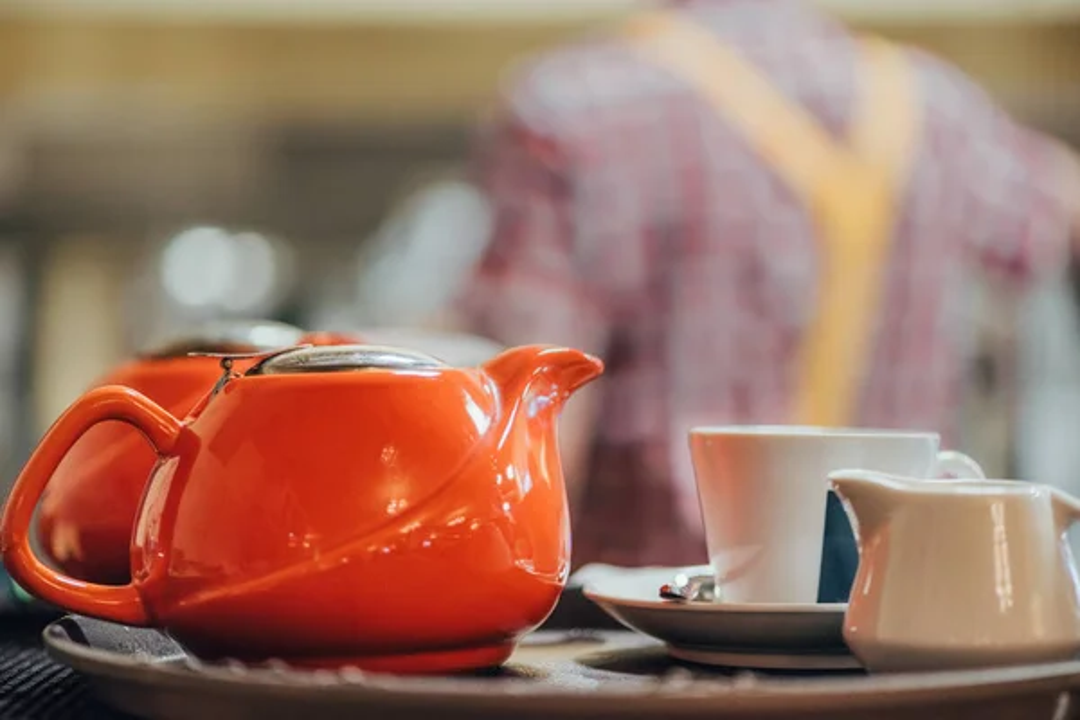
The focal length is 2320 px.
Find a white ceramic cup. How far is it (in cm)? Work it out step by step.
Pixel: (791, 497)
Opposite edges: (708, 537), (938, 436)
Size in the image = √((938 − 708)² + (537 − 436)²) = 251 px
Physical size ≈ 9.5 cm
Distance = focal length × physical size / size in the image = 2320 × 9.5 / 251 = 87.8 cm
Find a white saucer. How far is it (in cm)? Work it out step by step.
Pixel: (724, 625)
Opposite edges: (584, 589), (857, 661)
Size in the image = √((857 − 584)² + (661 − 589)²) = 282 px
Physical size ≈ 10.5 cm
Distance = focal length × physical size / size in the image = 2320 × 10.5 / 282 = 86.4 cm
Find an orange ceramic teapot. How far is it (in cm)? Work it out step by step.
Pixel: (125, 454)
Opposite edges: (49, 558), (247, 321)
Size in the image = √((247 − 49)² + (558 − 321)²) = 309 px
Physical size ≈ 11.8 cm
Distance = focal length × physical size / size in the image = 2320 × 11.8 / 309 = 88.6 cm
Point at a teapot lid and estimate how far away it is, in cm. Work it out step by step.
Pixel: (344, 360)
Opposite edges: (247, 373), (441, 360)
Size in the image = √((441 − 247)² + (373 − 360)²) = 194 px
Physical size ≈ 6.8 cm
Distance = focal length × physical size / size in the image = 2320 × 6.8 / 194 = 81.3 cm
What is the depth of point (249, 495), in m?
0.78
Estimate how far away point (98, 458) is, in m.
0.88
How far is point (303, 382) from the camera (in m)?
0.80
